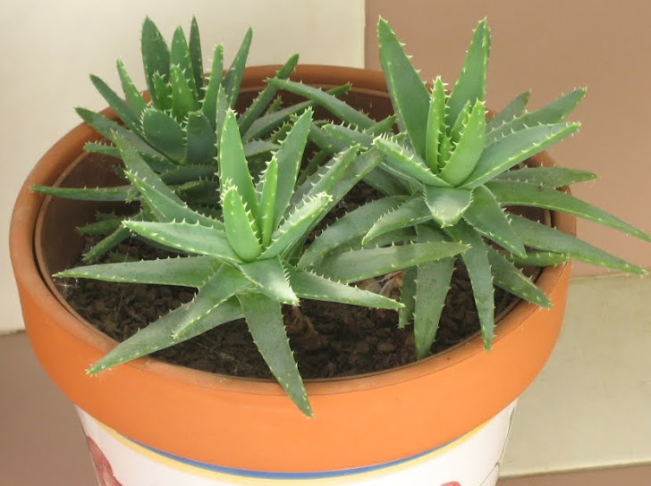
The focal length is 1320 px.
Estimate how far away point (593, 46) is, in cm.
99.4
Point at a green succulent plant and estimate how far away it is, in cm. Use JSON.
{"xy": [469, 188], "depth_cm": 69.3}
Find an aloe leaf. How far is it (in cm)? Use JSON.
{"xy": [150, 271], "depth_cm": 68.0}
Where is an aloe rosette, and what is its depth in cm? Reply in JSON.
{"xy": [249, 248], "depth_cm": 64.5}
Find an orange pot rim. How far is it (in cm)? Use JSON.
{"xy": [265, 391], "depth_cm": 66.8}
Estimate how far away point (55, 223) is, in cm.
81.1
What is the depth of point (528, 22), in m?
0.983
